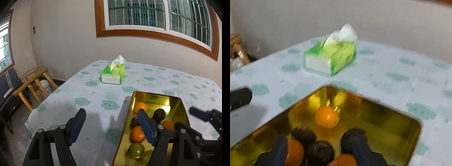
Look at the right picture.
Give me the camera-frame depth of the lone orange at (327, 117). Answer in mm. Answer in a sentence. From the viewpoint of this photo, the lone orange at (327, 117) is 248 millimeters away.
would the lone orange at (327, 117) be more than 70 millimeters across No.
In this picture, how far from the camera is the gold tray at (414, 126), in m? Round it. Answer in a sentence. The camera is separated from the gold tray at (414, 126) by 0.20 meters.
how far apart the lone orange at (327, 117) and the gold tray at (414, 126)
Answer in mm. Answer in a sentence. In the real scene, the lone orange at (327, 117) and the gold tray at (414, 126) are separated by 130 millimeters, point to point.
